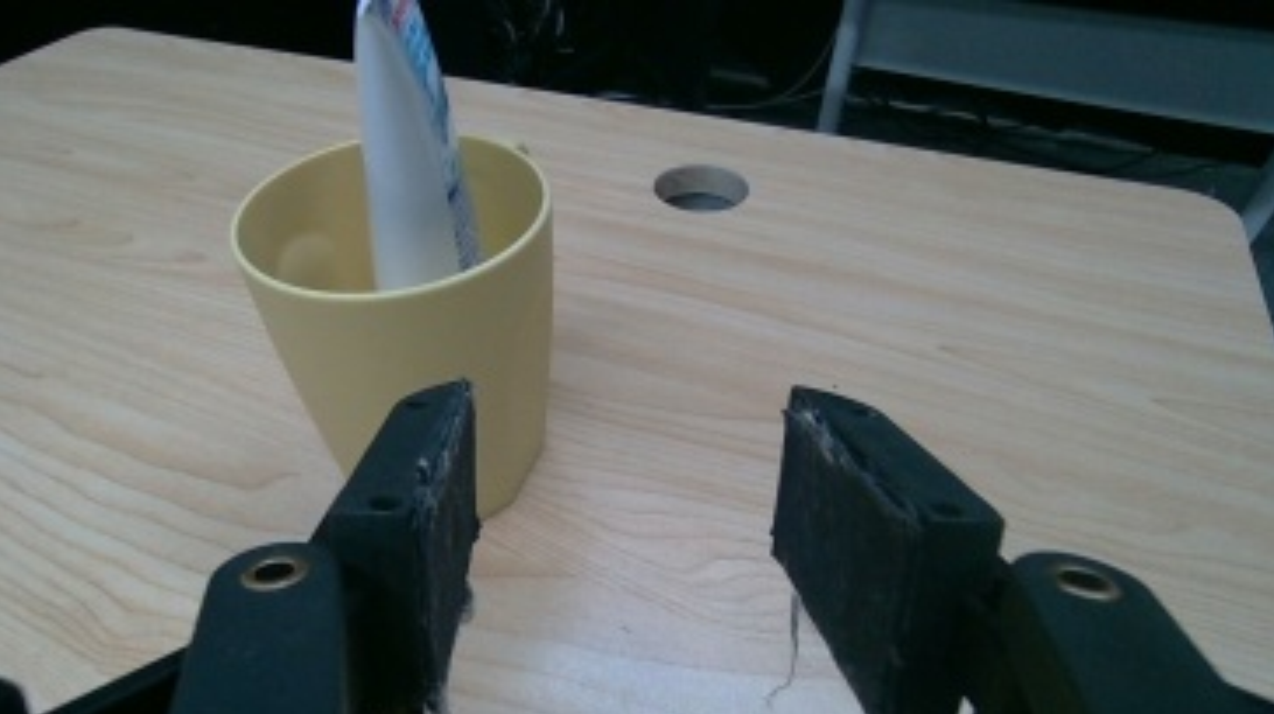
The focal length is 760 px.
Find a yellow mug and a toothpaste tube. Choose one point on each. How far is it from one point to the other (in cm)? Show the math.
Yellow mug: at (369, 341), depth ~ 18.5 cm
Toothpaste tube: at (425, 232), depth ~ 19.2 cm
Gap in the image plane ~ 3.1 cm
Depth gap = 19.2 - 18.5 = 0.7 cm
Straight-line distance = sqrt(gap in the image plane**2 + depth gap**2) = sqrt(3.1**2 + 0.7**2) = 3.2 cm
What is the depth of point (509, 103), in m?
0.487
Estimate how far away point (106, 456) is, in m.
0.283
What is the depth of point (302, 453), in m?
0.280
